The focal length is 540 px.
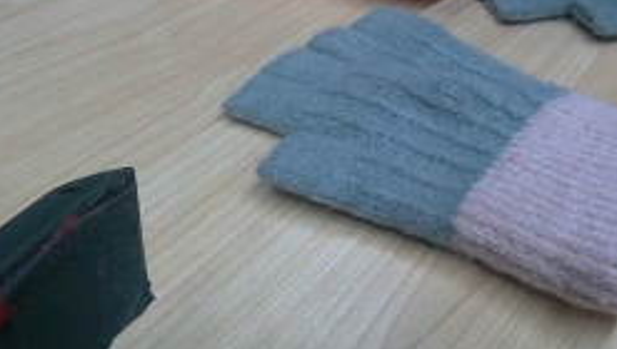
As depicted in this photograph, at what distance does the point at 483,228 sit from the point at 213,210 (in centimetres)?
8.4

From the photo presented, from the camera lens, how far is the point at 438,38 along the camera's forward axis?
22.5cm

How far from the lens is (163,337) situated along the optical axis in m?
0.14

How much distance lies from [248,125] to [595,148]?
12.1 centimetres

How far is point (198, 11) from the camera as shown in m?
0.28

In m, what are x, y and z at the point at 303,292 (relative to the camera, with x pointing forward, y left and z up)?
(0.150, 0.001, -0.033)

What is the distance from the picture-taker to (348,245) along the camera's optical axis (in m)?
0.16

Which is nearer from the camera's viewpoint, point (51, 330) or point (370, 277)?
point (51, 330)

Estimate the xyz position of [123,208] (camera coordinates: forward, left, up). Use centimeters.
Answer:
(9.0, 3.0, -0.5)

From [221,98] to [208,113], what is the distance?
0.01 metres

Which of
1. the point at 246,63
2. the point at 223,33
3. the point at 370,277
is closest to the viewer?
the point at 370,277

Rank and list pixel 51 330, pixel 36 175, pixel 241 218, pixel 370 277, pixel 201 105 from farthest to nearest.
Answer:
pixel 201 105
pixel 36 175
pixel 241 218
pixel 370 277
pixel 51 330

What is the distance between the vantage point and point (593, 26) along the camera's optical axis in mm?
238

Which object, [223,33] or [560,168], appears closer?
[560,168]

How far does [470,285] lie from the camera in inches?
5.79

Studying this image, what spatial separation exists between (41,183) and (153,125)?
0.04m

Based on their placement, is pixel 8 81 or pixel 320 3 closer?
pixel 8 81

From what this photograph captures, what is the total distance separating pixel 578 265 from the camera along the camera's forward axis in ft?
0.42

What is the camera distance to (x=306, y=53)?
225 mm

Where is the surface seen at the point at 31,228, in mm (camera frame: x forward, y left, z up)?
(76, 37, -7)

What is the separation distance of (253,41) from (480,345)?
17.6cm

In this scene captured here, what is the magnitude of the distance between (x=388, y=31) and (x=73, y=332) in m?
0.19

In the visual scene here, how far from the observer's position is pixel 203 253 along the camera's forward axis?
16.3 cm
